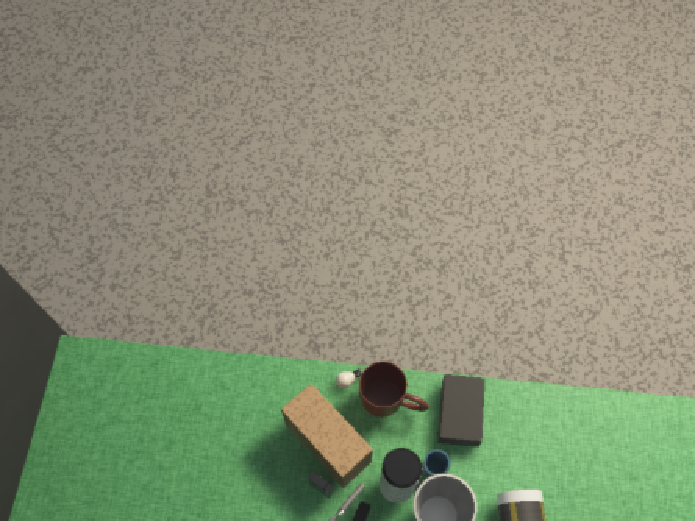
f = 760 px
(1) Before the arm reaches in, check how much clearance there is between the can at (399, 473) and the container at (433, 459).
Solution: 1.6 cm
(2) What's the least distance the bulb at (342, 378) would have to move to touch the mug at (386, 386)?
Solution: 1.1 cm
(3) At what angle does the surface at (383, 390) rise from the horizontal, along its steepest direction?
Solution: 0°
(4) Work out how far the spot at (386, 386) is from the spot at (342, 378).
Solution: 7.1 cm
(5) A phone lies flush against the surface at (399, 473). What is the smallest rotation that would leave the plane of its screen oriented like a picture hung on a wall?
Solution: 89°
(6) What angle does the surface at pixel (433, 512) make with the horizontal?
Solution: 0°
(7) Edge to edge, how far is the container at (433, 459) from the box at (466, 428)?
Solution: 1.9 cm
